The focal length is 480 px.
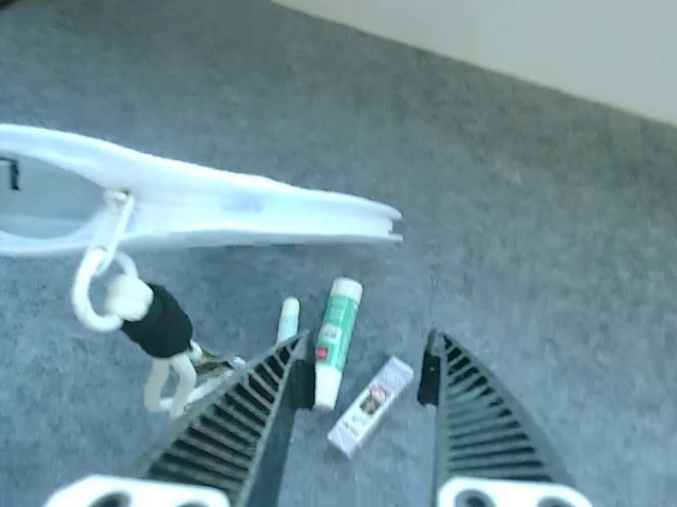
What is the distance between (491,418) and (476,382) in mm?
11

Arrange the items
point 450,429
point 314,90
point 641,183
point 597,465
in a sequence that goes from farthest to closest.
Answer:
point 314,90, point 641,183, point 597,465, point 450,429

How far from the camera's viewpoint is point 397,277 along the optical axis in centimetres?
32.4

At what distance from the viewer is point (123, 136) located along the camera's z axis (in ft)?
1.366

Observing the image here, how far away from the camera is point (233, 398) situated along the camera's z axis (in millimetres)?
97

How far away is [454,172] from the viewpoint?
14.75 inches

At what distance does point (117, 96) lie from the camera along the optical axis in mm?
447

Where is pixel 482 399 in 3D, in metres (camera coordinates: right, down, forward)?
(0.027, 0.030, 0.098)

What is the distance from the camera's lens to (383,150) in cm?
39.2

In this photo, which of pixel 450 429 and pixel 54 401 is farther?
pixel 54 401

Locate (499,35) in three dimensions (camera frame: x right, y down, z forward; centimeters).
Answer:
(13.3, -19.5, 42.8)

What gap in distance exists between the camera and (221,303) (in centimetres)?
32.0

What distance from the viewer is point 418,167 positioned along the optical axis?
0.380 m

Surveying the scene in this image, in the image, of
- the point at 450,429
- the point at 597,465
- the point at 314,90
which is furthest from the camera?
the point at 314,90

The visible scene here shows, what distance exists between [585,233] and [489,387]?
27.5cm

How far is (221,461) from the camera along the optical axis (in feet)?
0.272

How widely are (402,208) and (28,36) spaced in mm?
463

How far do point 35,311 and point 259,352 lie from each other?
0.529ft

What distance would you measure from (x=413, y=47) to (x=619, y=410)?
363 millimetres

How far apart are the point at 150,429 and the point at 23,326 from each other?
0.401 ft

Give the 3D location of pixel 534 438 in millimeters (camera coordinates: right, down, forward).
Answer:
(33, 34, 87)

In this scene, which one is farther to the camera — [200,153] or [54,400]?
[200,153]

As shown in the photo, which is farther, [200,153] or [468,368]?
[200,153]
